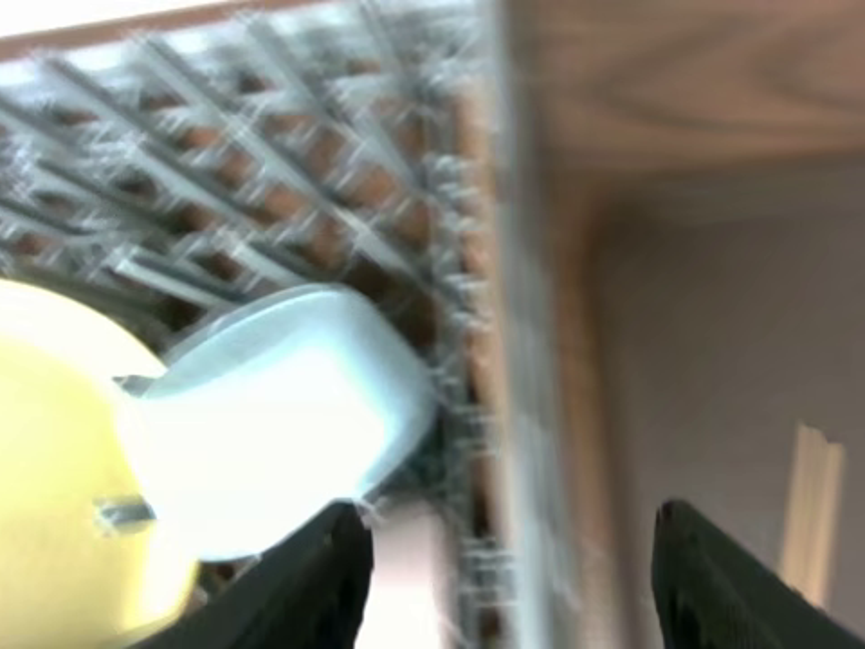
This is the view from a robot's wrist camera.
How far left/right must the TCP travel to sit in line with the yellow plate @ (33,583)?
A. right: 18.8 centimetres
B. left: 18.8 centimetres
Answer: B. left: 18.8 centimetres
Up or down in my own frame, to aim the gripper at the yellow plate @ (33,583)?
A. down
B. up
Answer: A. down
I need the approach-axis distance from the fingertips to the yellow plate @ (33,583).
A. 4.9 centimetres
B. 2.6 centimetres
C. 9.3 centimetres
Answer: C. 9.3 centimetres
